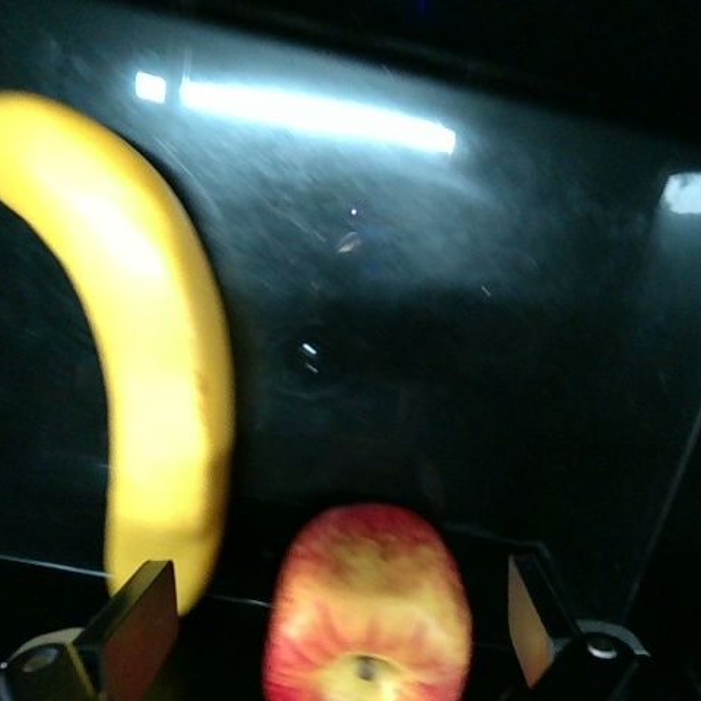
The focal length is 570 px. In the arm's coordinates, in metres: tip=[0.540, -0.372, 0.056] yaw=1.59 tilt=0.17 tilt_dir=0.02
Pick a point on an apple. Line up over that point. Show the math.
Apple: pixel (371, 614)
Where the gripper would land: (354, 474)
Error right in the image ≈ 0.008 m
Error up in the image ≈ -0.014 m
Image right, in the arm's axes = (cos(yaw), sin(yaw)) = (cos(1.59), sin(1.59)) = (-0.019, 1.000)
Image up, in the arm's axes = (-sin(yaw), cos(yaw)) = (-1.000, -0.019)
Move = error right × image right + error up × image up = 0.008 × (-0.019, 1.000) + (-0.014) × (-1.000, -0.019) = (0.014, 0.008) m
Target = tip + move = (0.540, -0.372) + (0.014, 0.008) = (0.554, -0.364) m
Distance to move = √(0.014² + 0.008²) = 0.016 m
Lined up before the move (within 0.02 m)? 0.016 < 0.02, so yes
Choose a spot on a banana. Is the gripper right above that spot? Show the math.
Banana: pixel (92, 197)
Where the gripper would land: (354, 474)
Error right in the image ≈ -0.072 m
Error up in the image ≈ 0.106 m
Image right, in the arm's axes = (cos(yaw), sin(yaw)) = (cos(1.59), sin(1.59)) = (-0.019, 1.000)
Image up, in the arm's axes = (-sin(yaw), cos(yaw)) = (-1.000, -0.019)
Move = error right × image right + error up × image up = -0.072 × (-0.019, 1.000) + 0.106 × (-1.000, -0.019) = (-0.105, -0.074) m
Target = tip + move = (0.540, -0.372) + (-0.105, -0.074) = (0.435, -0.446) m
Distance to move = √((-0.105)² + (-0.074)²) = 0.128 m
Lined up (within 0.02 m)? 0.128 ≥ 0.02, so no
